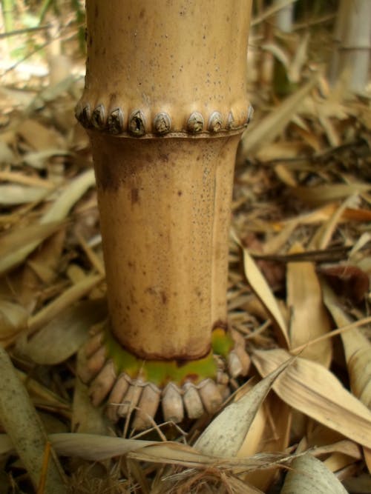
In this picture, how far from the camera is the long narrow dry leaf @ (153, 451)? No need to be exact. -> approximately 10 inches
The lower bamboo node ring @ (161, 380) or the curled dry leaf @ (307, 309): which one is nearer the camera? -> the lower bamboo node ring
If you measured straight from the curled dry leaf @ (307, 309) to the lower bamboo node ring @ (161, 380) with a ruler, what would you get? No need to be exact. -> approximately 4 inches
